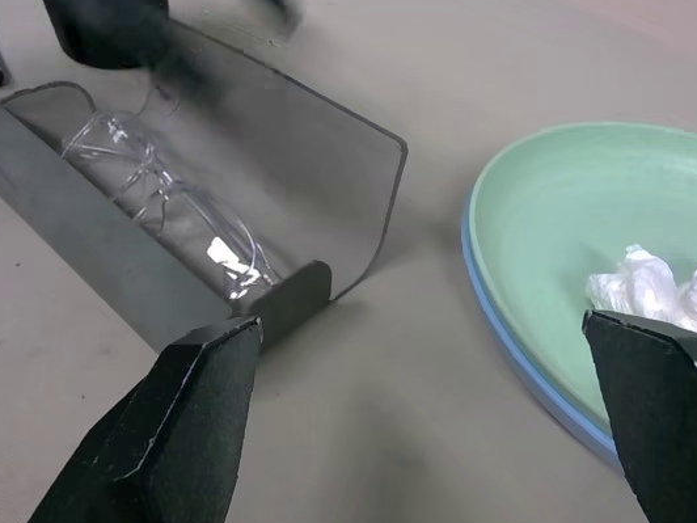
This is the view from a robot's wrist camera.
Input: The open case at column 94, row 247 is how far from the camera? A rough figure will do. Answer in a sentence.
Output: I'd estimate 17 cm.
Input: is the spot at column 681, row 336 nearer to camera compared to the spot at column 36, row 75
Answer yes or no.
Output: yes
Input: So how much further back is the spot at column 18, row 509 than the spot at column 201, row 386, then? A rough figure will do. Answer in a sentence.
Output: That's about 6 cm.
Input: please estimate depth for the spot at column 667, row 422
A rough figure will do. Tell me briefly.
Output: 7 cm, roughly.
Input: Based on this photo, what's the distance between the spot at column 681, row 336 and the open case at column 94, row 247? A rough figure will do. Tell me briefly.
Output: Straight line: 16 cm.
